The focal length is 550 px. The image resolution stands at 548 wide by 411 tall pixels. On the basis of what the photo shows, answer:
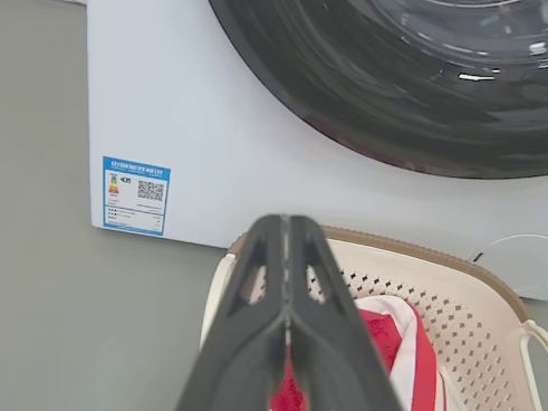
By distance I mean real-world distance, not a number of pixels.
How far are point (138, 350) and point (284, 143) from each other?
26.0cm

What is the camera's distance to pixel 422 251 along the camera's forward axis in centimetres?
54.1

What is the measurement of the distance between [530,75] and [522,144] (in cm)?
6.0

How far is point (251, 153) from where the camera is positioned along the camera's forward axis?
21.05 inches

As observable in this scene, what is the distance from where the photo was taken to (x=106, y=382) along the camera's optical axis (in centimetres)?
54.2

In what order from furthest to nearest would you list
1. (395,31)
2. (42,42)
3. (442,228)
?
(42,42) > (442,228) > (395,31)

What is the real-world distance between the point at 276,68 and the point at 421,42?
120 millimetres

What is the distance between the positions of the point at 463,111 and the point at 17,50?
73.6cm

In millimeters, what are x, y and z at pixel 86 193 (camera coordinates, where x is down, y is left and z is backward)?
(-15, 239, -704)

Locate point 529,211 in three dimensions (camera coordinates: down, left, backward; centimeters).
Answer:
(0.7, -27.2, -57.6)

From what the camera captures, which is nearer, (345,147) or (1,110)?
(345,147)

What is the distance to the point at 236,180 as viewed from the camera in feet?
1.85

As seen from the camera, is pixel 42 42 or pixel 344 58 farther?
pixel 42 42

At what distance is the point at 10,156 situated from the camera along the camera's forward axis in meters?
0.72

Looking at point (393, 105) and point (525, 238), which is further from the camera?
point (525, 238)

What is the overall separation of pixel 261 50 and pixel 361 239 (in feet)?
0.71

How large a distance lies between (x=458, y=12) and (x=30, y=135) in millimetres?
585

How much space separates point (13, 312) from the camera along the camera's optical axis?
1.882 feet

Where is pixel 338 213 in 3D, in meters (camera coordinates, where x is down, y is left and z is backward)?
(0.009, -0.068, -0.588)

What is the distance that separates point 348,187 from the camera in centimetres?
56.0

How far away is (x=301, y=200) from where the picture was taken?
0.57 meters

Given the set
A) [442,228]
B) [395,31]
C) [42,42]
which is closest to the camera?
[395,31]

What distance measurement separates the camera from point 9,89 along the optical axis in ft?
2.67
